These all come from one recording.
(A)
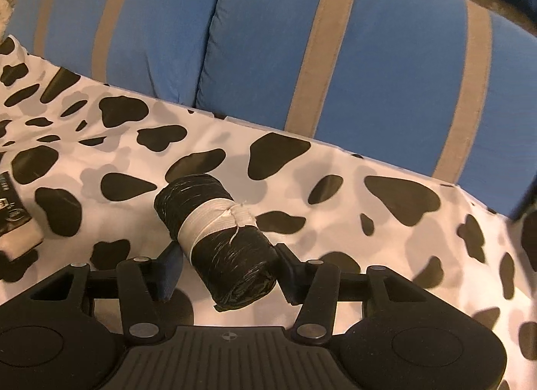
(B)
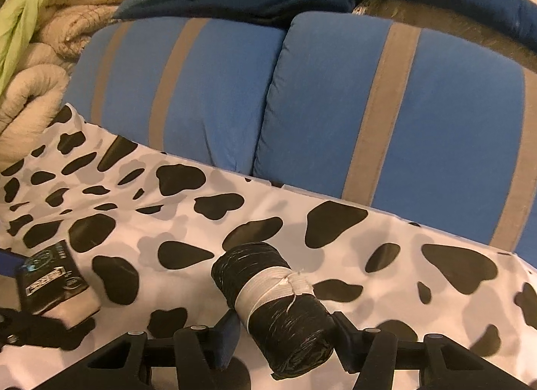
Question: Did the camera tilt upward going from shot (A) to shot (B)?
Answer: yes

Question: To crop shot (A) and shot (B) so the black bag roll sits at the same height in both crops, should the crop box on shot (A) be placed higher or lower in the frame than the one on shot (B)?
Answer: higher

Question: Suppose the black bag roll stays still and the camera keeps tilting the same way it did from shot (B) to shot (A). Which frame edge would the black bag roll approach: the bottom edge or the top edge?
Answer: the top edge

